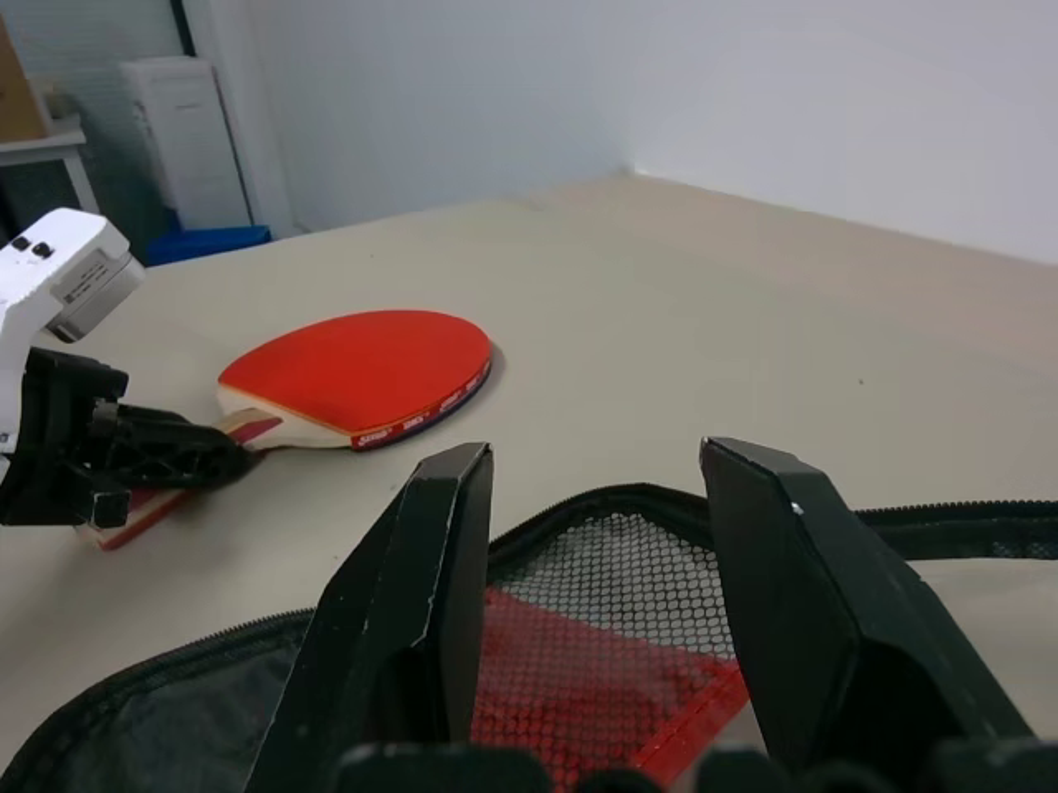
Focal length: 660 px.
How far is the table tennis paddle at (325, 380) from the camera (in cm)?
37.5
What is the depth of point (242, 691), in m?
0.195
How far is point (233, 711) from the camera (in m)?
0.190
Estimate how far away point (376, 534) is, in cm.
7.0
